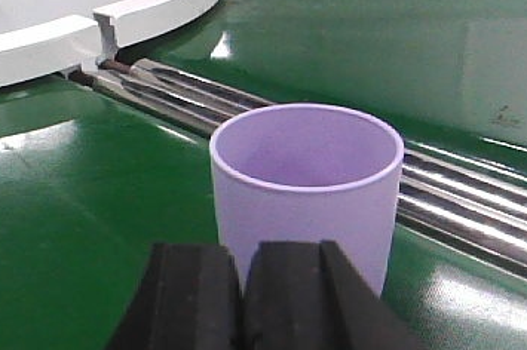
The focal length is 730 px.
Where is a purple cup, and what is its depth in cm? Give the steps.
Position in the image: (306, 192)
Edge pixels: (215, 189), (397, 203)
Apparent size = √((397 - 215)² + (203 - 189)²) = 183 px
True size ≈ 7.0 cm
Distance from the camera = focal length · true size / apparent size = 730 · 7.0 / 183 = 27.9 cm
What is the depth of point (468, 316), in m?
0.347
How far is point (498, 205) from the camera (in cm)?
43.5
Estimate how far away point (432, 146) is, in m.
0.503
